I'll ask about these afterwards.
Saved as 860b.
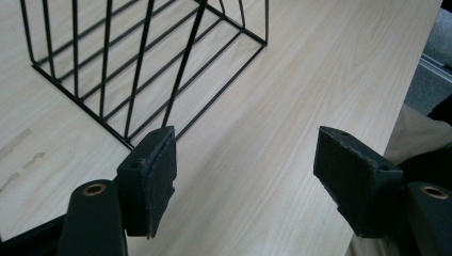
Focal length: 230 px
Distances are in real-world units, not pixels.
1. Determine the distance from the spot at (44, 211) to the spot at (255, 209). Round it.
17 cm
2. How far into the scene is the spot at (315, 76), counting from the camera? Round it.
27 cm
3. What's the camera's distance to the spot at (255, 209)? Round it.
21 cm
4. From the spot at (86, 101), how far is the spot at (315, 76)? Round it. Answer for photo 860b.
25 cm
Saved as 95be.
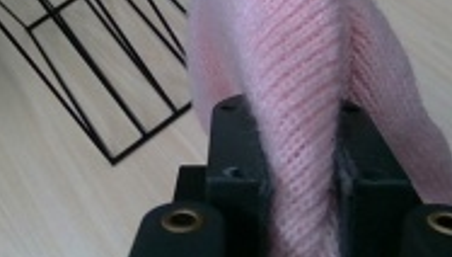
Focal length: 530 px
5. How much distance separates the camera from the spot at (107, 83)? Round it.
45 cm
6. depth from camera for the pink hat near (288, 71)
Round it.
9 cm
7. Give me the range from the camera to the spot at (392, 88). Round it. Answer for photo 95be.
12 cm
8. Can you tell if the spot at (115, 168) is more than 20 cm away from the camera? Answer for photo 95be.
Yes
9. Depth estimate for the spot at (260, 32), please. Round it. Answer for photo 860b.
29 cm
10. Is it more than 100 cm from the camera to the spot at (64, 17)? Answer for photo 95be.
No
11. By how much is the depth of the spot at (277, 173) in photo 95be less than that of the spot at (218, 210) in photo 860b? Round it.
12 cm
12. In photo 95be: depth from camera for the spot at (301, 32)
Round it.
9 cm
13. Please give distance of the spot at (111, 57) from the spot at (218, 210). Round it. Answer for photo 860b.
19 cm
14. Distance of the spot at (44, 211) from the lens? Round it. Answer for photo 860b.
18 cm
